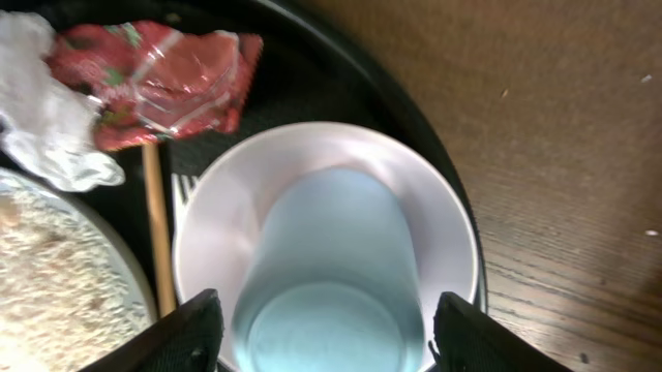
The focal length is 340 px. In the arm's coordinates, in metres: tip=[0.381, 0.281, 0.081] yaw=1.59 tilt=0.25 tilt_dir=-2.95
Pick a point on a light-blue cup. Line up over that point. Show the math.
Light-blue cup: at (327, 311)
Where the gripper would land: (327, 308)
Error right in the picture ≈ 0.001 m
Error up in the picture ≈ 0.003 m
Picture right, in the arm's axes = (cos(yaw), sin(yaw)) = (cos(1.59), sin(1.59)) = (-0.019, 1.000)
Picture up, in the arm's axes = (-sin(yaw), cos(yaw)) = (-1.000, -0.019)
Move = error right × picture right + error up × picture up = 0.001 × (-0.019, 1.000) + 0.003 × (-1.000, -0.019) = (-0.003, 0.001) m
New position = tip + move = (0.381, 0.281) + (-0.003, 0.001) = (0.378, 0.282) m
Distance to move = √((-0.003)² + 0.001²) = 0.003 m
Lined up already (within 0.02 m)? 0.003 < 0.02, so yes
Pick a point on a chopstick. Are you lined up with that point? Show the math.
Chopstick: at (150, 149)
Where the gripper would land: (327, 308)
Error right in the picture ≈ -0.094 m
Error up in the picture ≈ 0.038 m
Picture right, in the arm's axes = (cos(yaw), sin(yaw)) = (cos(1.59), sin(1.59)) = (-0.019, 1.000)
Picture up, in the arm's axes = (-sin(yaw), cos(yaw)) = (-1.000, -0.019)
Move = error right × picture right + error up × picture up = -0.094 × (-0.019, 1.000) + 0.038 × (-1.000, -0.019) = (-0.036, -0.095) m
New position = tip + move = (0.381, 0.281) + (-0.036, -0.095) = (0.345, 0.186) m
Distance to move = √((-0.036)² + (-0.095)²) = 0.102 m
Lined up (within 0.02 m)? 0.102 ≥ 0.02, so no
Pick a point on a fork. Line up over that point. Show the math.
Fork: at (184, 182)
Where the gripper would land: (327, 308)
Error right in the picture ≈ -0.080 m
Error up in the picture ≈ 0.021 m
Picture right, in the arm's axes = (cos(yaw), sin(yaw)) = (cos(1.59), sin(1.59)) = (-0.019, 1.000)
Picture up, in the arm's axes = (-sin(yaw), cos(yaw)) = (-1.000, -0.019)
Move = error right × picture right + error up × picture up = -0.080 × (-0.019, 1.000) + 0.021 × (-1.000, -0.019) = (-0.019, -0.080) m
New position = tip + move = (0.381, 0.281) + (-0.019, -0.080) = (0.362, 0.201) m
Distance to move = √((-0.019)² + (-0.080)²) = 0.082 m
Lined up already (within 0.02 m)? 0.082 ≥ 0.02, so no
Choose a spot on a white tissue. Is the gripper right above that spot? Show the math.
White tissue: at (47, 113)
Where the gripper would land: (327, 308)
Error right in the picture ≈ -0.127 m
Error up in the picture ≈ 0.055 m
Picture right, in the arm's axes = (cos(yaw), sin(yaw)) = (cos(1.59), sin(1.59)) = (-0.019, 1.000)
Picture up, in the arm's axes = (-sin(yaw), cos(yaw)) = (-1.000, -0.019)
Move = error right × picture right + error up × picture up = -0.127 × (-0.019, 1.000) + 0.055 × (-1.000, -0.019) = (-0.053, -0.128) m
New position = tip + move = (0.381, 0.281) + (-0.053, -0.128) = (0.328, 0.153) m
Distance to move = √((-0.053)² + (-0.128)²) = 0.139 m
Lined up (within 0.02 m)? 0.139 ≥ 0.02, so no
